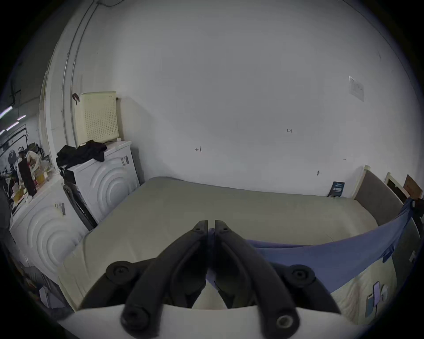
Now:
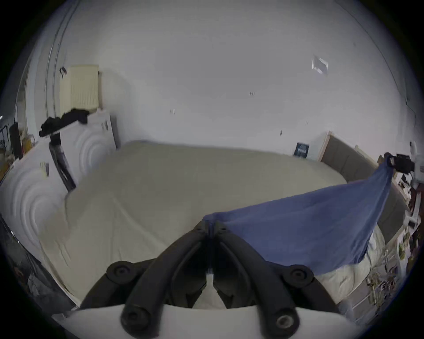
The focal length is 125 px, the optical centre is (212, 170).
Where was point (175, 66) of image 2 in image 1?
[199, 97]
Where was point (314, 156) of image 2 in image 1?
[348, 194]
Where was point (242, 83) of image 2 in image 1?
[278, 118]
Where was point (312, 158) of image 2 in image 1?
[346, 196]
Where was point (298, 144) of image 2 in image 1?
[334, 182]
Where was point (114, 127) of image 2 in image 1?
[136, 161]
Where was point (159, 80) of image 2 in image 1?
[182, 113]
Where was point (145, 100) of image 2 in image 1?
[168, 134]
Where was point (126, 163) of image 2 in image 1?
[147, 211]
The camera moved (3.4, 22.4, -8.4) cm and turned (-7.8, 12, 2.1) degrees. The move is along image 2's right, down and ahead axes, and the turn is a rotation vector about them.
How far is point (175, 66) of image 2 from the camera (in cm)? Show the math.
Same point in image 1: (199, 97)
Lens distortion: too large to triangulate
Depth by eye: about 73.7 cm
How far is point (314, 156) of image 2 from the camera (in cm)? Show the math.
Same point in image 1: (348, 194)
Lens distortion: too large to triangulate
Depth by eye: about 111.3 cm
